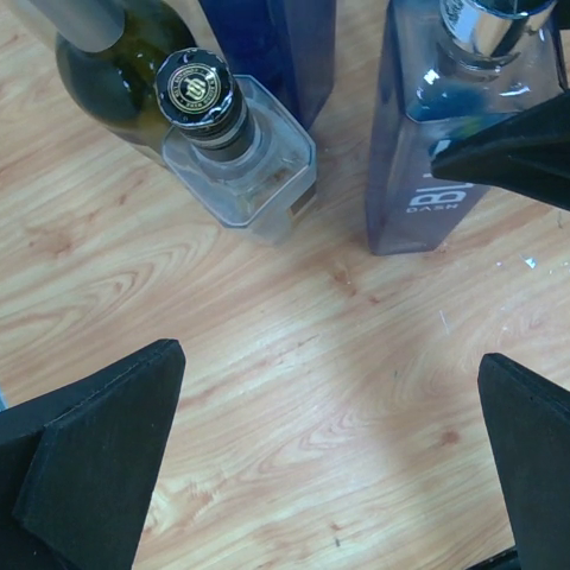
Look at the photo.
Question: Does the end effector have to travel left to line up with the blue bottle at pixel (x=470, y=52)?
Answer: no

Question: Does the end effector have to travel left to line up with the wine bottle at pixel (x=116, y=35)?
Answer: yes

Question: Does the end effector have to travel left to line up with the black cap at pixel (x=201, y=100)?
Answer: yes

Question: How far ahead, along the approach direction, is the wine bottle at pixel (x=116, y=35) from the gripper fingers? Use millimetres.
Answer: 159 millimetres

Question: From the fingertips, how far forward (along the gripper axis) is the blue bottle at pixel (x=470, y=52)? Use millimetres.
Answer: 86 millimetres

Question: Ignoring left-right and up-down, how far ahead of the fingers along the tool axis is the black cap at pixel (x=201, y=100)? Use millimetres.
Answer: 85 millimetres

